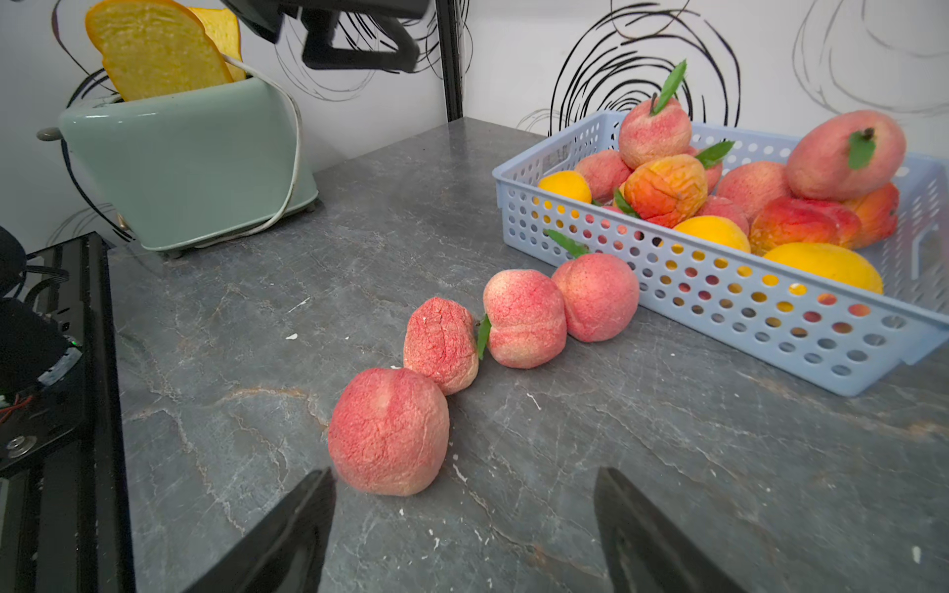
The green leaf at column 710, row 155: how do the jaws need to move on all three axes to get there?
right 10.6 inches / up 2.1 inches / forward 13.1 inches
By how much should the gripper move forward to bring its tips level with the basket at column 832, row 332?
4.8 inches
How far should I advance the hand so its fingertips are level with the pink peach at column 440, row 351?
5.2 inches
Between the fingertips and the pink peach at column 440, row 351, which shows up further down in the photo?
the fingertips
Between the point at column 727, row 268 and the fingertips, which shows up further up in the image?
the point at column 727, row 268
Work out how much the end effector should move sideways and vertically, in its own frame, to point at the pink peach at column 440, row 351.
left 0.8 inches / down 2.0 inches
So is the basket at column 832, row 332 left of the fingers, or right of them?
right
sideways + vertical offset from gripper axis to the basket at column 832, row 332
right 9.4 inches / down 1.1 inches
